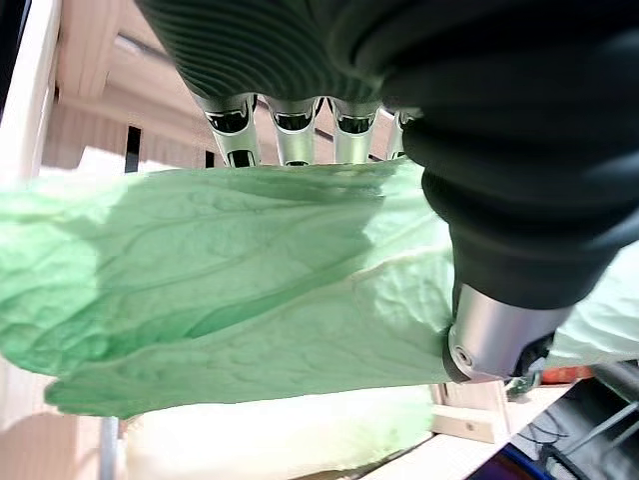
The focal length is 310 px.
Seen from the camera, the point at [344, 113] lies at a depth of 0.132 meters.
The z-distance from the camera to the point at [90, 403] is 0.110 meters.
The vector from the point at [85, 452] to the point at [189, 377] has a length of 0.205 meters.
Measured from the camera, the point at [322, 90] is 0.083 meters away.
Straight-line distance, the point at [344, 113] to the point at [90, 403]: 0.146 meters.
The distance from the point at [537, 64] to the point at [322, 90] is 0.051 meters.
